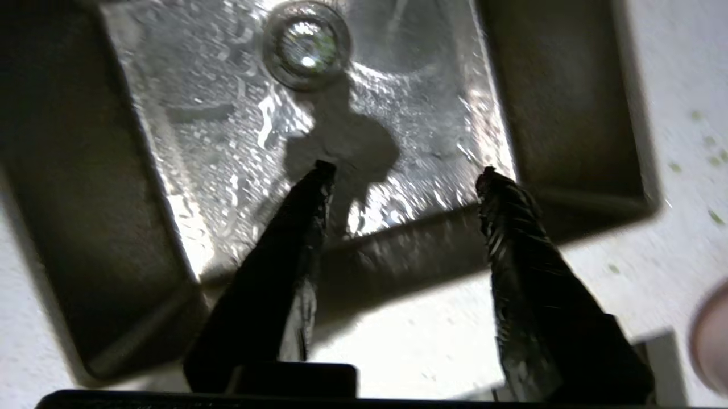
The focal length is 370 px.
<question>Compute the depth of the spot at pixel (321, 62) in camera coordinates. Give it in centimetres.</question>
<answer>Close to 50.3 cm.</answer>
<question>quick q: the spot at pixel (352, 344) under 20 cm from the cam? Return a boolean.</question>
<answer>False</answer>
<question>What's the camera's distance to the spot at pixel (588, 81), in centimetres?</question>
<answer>Estimated at 36.2 cm.</answer>
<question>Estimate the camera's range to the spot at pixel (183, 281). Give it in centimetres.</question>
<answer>51.3 cm, roughly.</answer>
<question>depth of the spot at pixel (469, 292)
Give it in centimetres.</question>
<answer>I'd say 32.0 cm.</answer>
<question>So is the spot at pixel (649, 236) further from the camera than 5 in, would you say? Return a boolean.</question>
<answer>True</answer>
